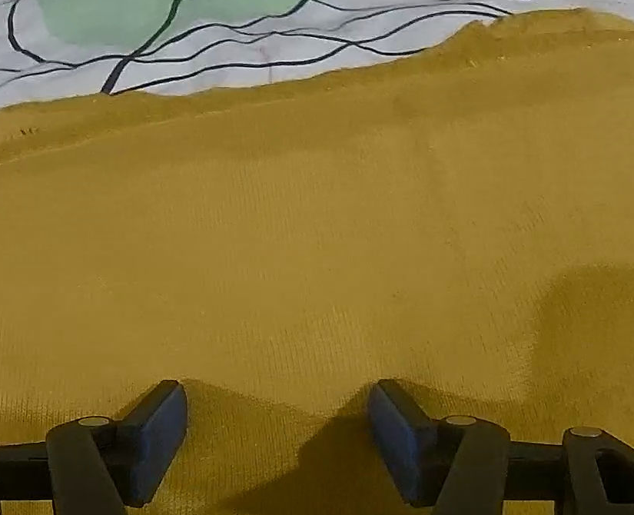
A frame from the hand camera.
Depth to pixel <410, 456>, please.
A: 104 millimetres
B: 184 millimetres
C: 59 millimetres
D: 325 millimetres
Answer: A
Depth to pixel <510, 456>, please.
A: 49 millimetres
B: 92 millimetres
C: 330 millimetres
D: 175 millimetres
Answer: B
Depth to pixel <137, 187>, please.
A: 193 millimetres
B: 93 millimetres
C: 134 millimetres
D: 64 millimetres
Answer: A
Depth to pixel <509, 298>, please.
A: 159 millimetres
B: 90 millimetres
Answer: A
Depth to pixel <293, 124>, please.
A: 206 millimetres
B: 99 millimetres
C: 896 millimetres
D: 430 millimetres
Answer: A
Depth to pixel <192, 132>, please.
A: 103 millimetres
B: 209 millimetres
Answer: B
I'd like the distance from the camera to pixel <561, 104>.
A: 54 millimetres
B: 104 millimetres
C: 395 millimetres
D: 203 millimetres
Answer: D
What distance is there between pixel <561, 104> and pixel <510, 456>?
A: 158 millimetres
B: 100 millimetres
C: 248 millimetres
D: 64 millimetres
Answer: A
